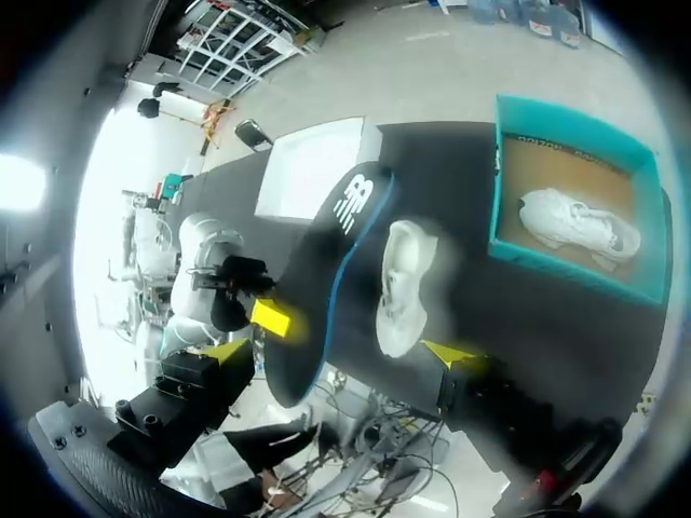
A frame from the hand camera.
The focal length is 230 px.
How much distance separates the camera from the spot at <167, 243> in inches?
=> around 124.1 inches
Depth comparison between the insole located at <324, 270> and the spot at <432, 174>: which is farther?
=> the spot at <432, 174>
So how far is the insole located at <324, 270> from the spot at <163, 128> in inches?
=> around 195.1 inches
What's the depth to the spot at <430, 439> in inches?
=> around 32.9 inches
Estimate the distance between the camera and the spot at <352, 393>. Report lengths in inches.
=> around 50.1 inches
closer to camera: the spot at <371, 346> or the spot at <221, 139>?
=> the spot at <371, 346>
